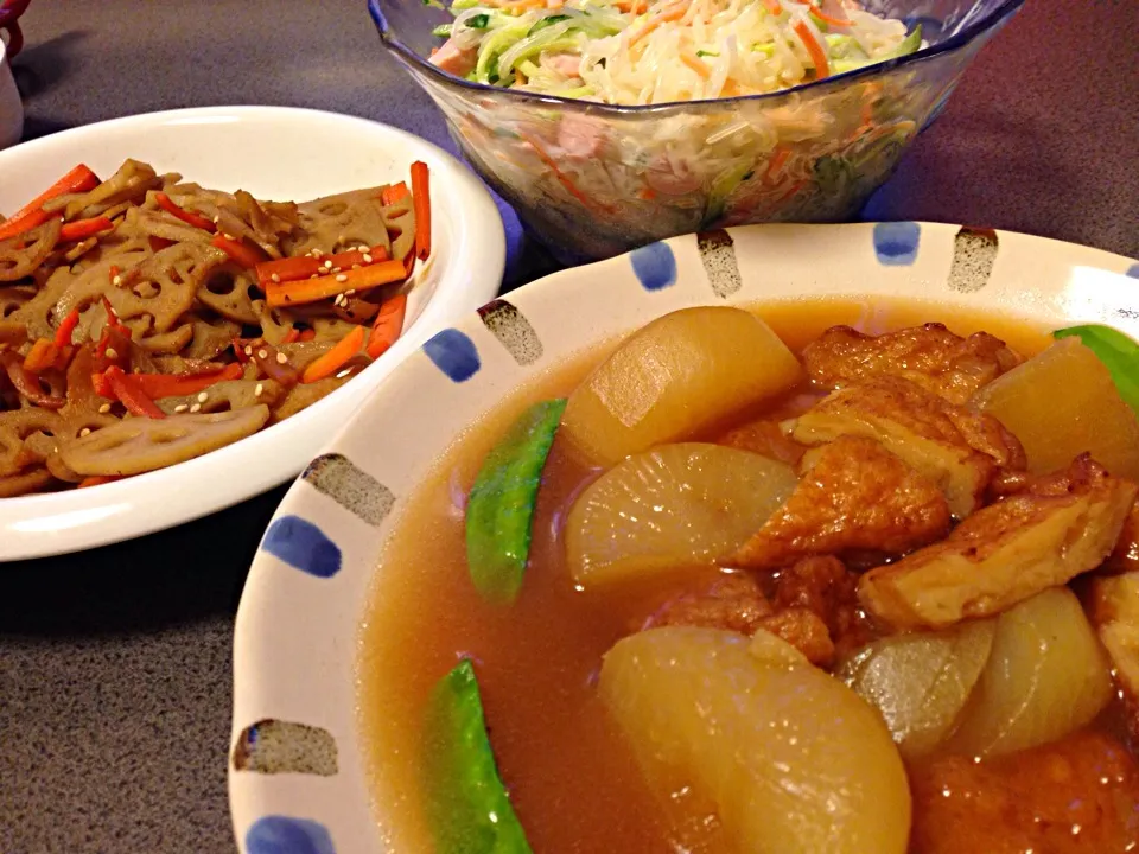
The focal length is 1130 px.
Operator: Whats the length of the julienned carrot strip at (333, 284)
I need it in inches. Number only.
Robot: 1.9
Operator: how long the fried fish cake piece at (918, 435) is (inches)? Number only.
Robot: 2.0
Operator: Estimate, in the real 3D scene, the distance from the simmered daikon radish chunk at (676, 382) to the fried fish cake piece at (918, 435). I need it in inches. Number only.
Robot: 2.3
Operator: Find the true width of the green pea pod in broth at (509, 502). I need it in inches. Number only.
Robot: 0.6
